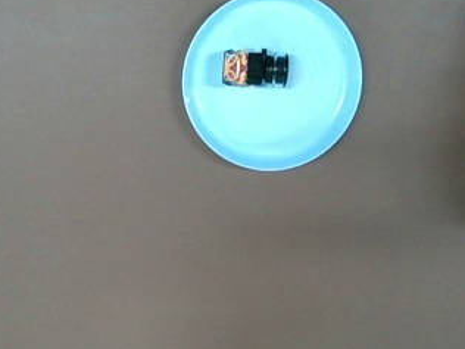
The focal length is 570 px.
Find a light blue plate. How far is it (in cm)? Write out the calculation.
Pixel: (258, 127)
Edges: (183, 80), (361, 80)
Span in pixels = 361 − 183 = 178 px
Real span ≈ 18.5 cm
Distance from the camera = focal length × real span / span in pixels = 570 × 18.5 / 178 = 59.2 cm
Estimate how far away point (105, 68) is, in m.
0.617
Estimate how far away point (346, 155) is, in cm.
62.6
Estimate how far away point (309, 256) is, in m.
0.654
